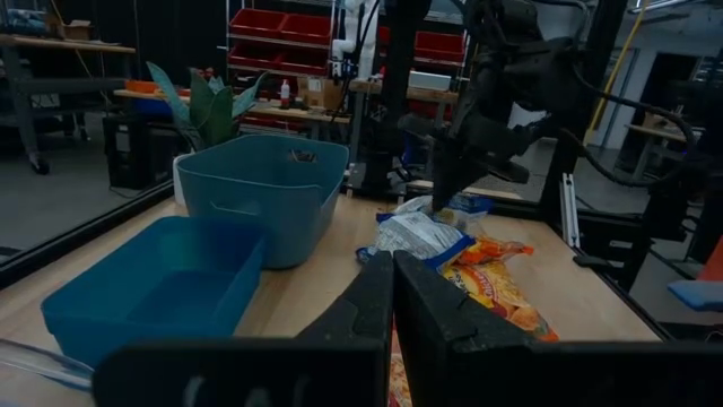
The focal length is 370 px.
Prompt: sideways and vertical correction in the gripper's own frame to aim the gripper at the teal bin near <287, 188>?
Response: Move 9.8 centimeters left and 6.6 centimeters down.

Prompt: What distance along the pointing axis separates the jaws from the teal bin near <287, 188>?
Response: Still 29.9 centimeters.

